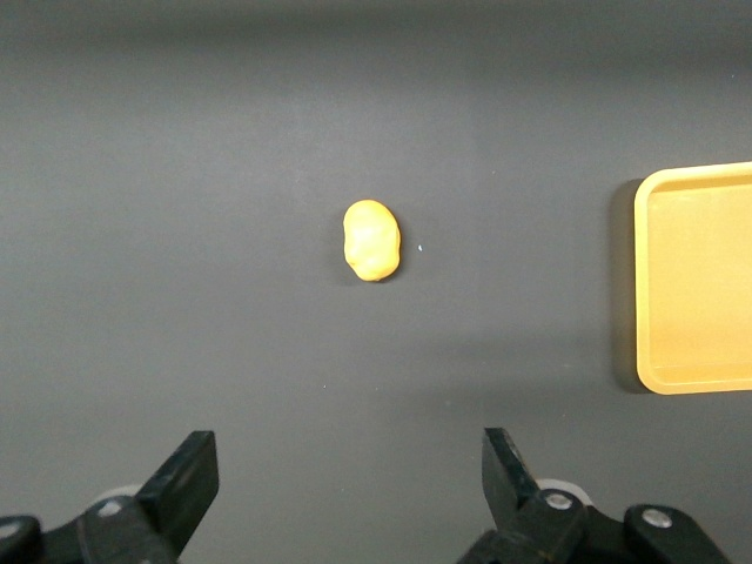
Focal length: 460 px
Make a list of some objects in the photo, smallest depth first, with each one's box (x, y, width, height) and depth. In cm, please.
- yellow lemon: [343, 200, 58, 81], 51.4 cm
- yellow plastic tray: [634, 162, 118, 232], 53.4 cm

